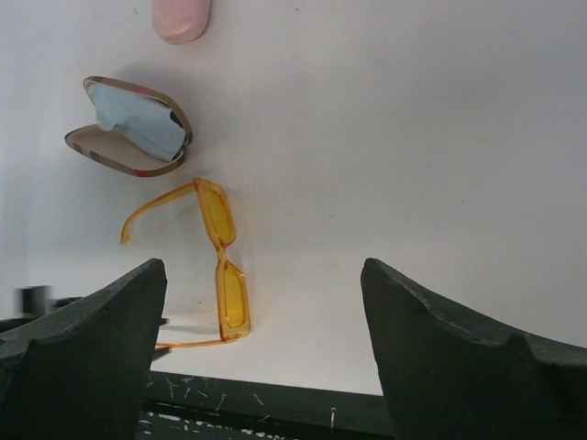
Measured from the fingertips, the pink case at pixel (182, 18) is 34 centimetres away.
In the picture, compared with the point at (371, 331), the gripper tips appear higher.
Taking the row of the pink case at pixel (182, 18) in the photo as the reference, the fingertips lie below it.
